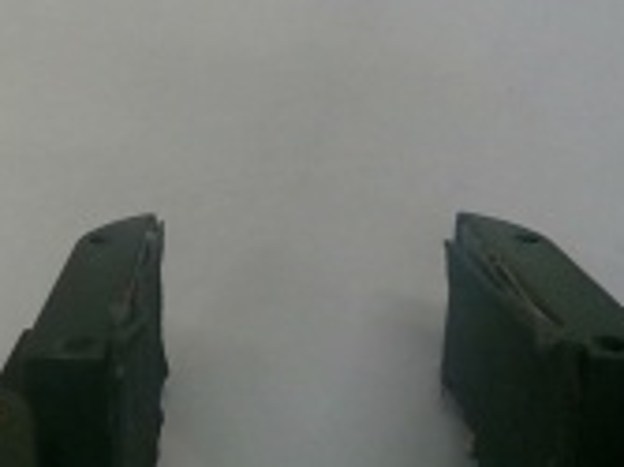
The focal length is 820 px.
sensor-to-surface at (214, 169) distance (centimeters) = 13
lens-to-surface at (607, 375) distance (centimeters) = 7
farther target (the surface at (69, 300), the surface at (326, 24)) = surface at (326, 24)
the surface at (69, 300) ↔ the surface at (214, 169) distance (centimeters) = 6
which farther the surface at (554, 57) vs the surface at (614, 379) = surface at (554, 57)
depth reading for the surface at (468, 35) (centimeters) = 15
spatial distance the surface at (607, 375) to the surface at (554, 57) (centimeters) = 9
